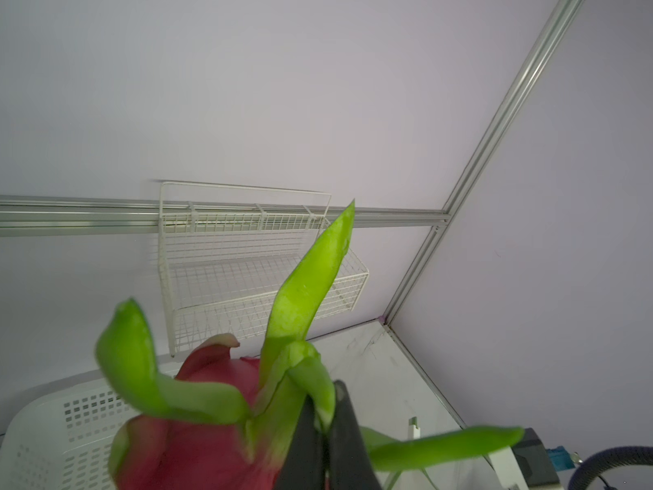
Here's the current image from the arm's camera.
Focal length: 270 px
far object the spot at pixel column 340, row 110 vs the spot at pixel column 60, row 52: the spot at pixel column 340, row 110
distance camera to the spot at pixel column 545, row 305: 61.2 centimeters
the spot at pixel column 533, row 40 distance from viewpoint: 55.9 centimeters
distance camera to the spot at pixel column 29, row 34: 23.5 centimeters
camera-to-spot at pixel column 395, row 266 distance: 81.8 centimeters
